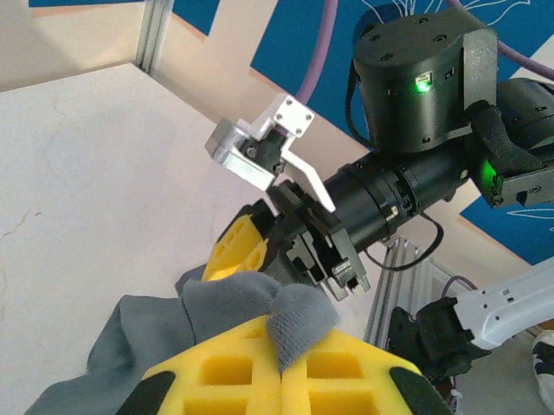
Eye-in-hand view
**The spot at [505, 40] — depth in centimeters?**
53.3 centimetres

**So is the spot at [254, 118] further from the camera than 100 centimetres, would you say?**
No

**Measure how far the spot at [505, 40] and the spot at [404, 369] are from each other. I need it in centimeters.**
64.9 centimetres

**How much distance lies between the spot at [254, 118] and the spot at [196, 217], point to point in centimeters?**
32.4 centimetres

